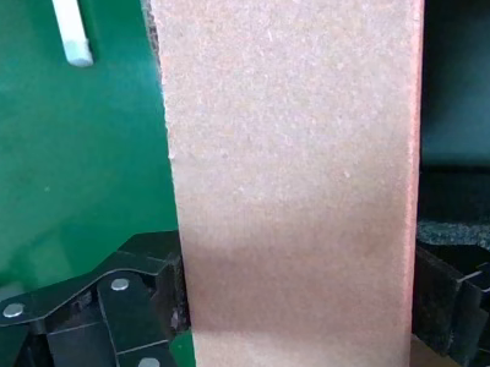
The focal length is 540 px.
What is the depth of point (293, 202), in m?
0.129
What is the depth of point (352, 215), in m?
0.126
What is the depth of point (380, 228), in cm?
12.5
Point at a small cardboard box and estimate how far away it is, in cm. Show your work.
Location: (290, 143)
Opposite edges: (173, 174), (418, 174)
Span in the image = 418 - 173 = 245 px
True span: about 5.8 cm
Depth = focal length * true span / span in the image = 540 * 5.8 / 245 = 12.8 cm
